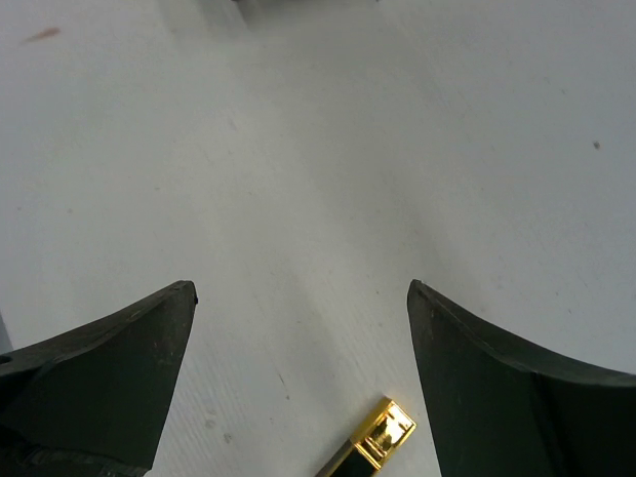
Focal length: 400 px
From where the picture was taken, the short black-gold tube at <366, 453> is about 9.9 inches away.
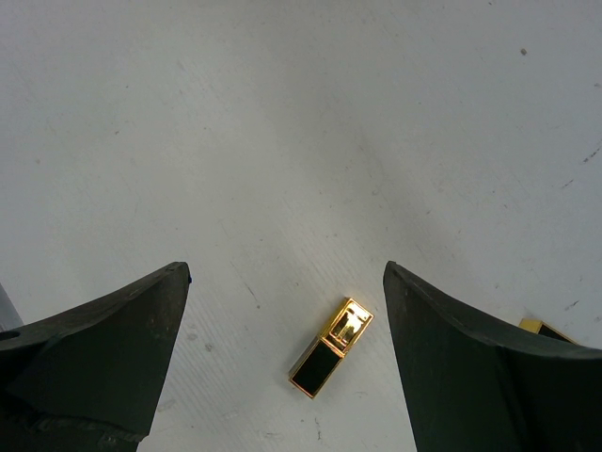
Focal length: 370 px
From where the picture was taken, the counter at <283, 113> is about 12.3 inches away.
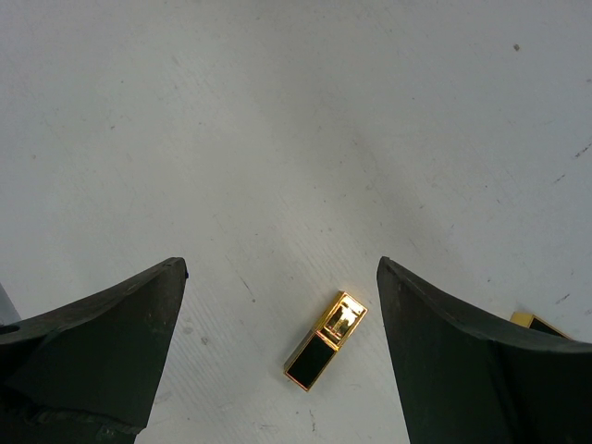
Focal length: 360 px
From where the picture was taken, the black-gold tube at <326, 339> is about 10.4 inches away.
